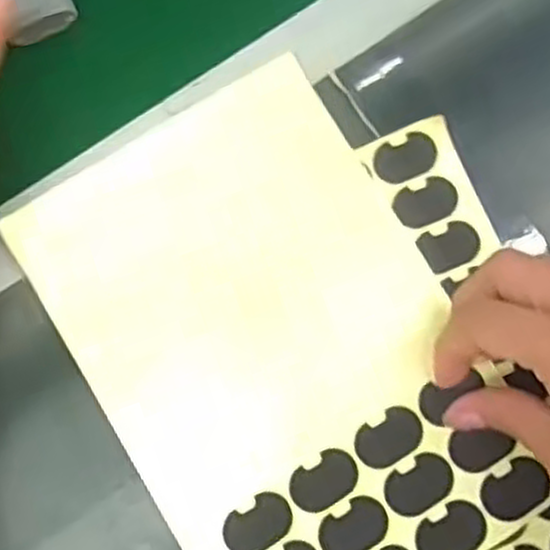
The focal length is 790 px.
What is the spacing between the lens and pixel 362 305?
34.2cm

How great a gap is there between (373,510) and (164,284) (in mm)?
127

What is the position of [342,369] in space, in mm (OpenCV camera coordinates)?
(28, 40, 338)

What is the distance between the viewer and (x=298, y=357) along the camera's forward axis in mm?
337

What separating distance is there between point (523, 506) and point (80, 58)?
341mm

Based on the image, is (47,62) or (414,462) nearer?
(414,462)

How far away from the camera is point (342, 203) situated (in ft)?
1.140

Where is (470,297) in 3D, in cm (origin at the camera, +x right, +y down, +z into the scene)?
(7.7, 0.9, 31.6)

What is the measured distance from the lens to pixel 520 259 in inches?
12.14

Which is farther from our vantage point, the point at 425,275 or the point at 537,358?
the point at 425,275

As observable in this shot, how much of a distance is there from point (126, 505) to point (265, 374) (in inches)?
3.08

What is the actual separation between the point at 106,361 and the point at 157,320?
0.090 feet

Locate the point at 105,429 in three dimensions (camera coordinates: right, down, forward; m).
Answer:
(-0.071, 0.064, 0.330)

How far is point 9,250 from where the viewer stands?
1.090 feet

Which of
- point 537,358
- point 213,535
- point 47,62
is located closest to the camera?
point 537,358

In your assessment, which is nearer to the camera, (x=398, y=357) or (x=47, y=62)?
(x=398, y=357)

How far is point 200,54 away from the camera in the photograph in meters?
0.469

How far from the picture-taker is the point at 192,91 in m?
0.352

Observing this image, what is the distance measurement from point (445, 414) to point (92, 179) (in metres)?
0.179

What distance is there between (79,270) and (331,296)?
0.108 meters

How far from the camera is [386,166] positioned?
35.6cm

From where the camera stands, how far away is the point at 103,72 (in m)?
0.471

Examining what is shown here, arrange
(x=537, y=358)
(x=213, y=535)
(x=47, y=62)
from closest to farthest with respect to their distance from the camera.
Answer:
(x=537, y=358) → (x=213, y=535) → (x=47, y=62)
